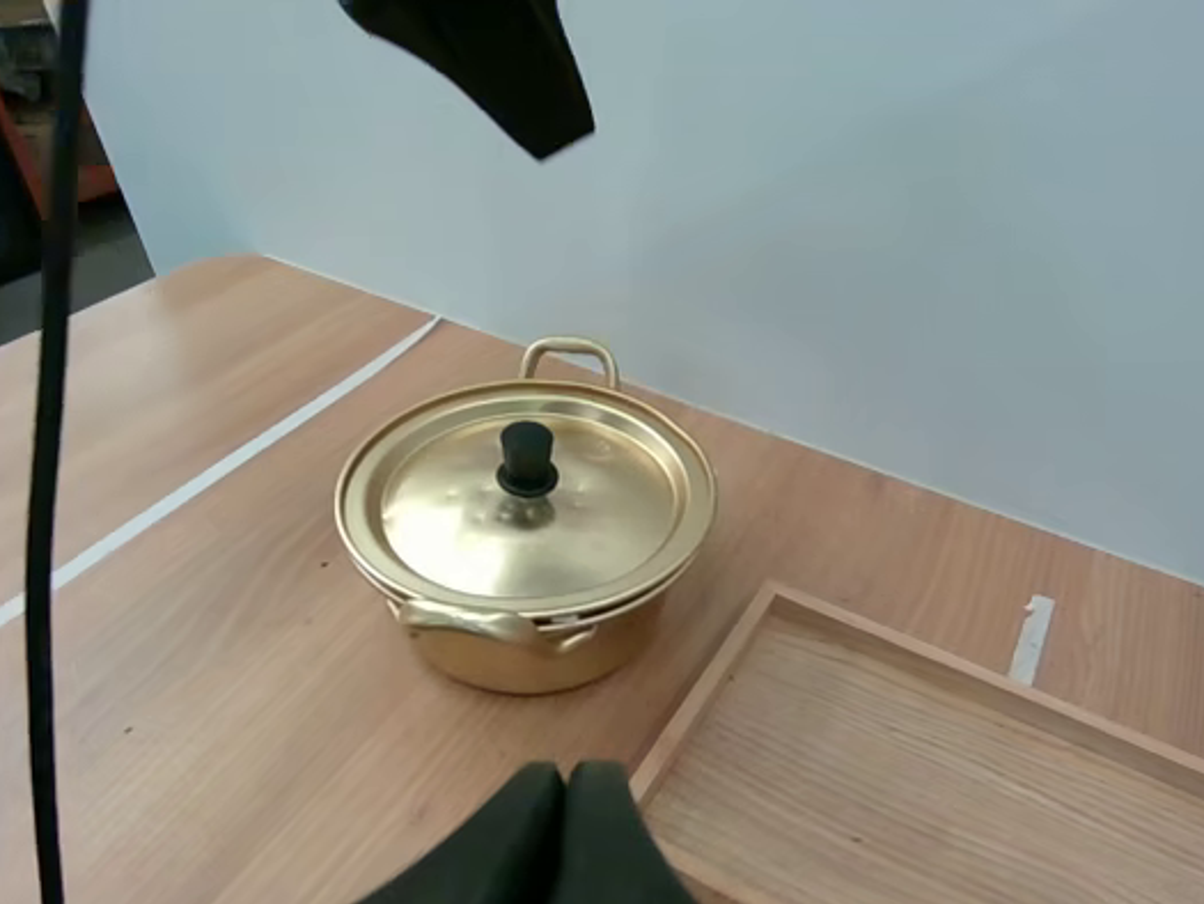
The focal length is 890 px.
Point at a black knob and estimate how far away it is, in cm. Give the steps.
Location: (530, 476)
Edge pixels: (525, 497), (533, 424)
Size in pixels = √((533 - 525)² + (497 - 424)²) = 73 px
Real size ≈ 3.3 cm
Depth = focal length × real size / size in pixels = 890 × 3.3 / 73 = 40.2 cm
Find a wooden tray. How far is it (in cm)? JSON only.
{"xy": [1035, 884], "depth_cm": 35.1}
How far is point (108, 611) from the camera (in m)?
0.432
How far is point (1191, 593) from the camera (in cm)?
49.3
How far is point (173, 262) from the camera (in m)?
0.770
